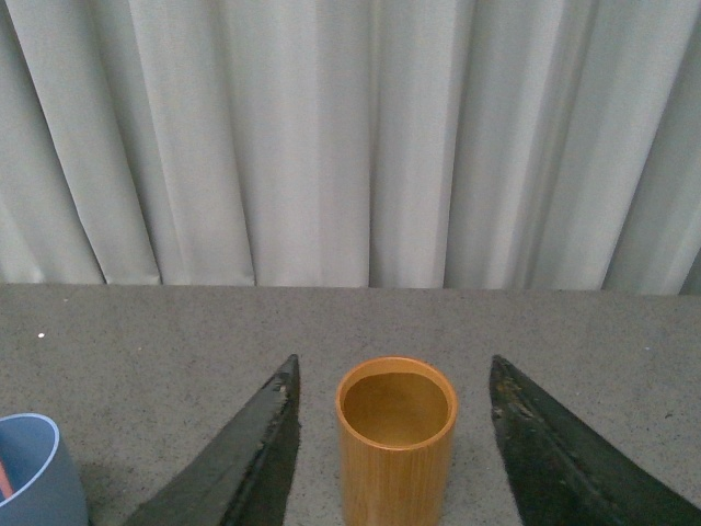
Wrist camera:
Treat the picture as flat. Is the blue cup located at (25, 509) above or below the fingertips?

Below

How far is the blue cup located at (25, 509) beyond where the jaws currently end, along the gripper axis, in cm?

8.7cm

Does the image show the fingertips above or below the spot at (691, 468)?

Above

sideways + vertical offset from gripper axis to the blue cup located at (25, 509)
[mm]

Left by 217mm / down by 204mm

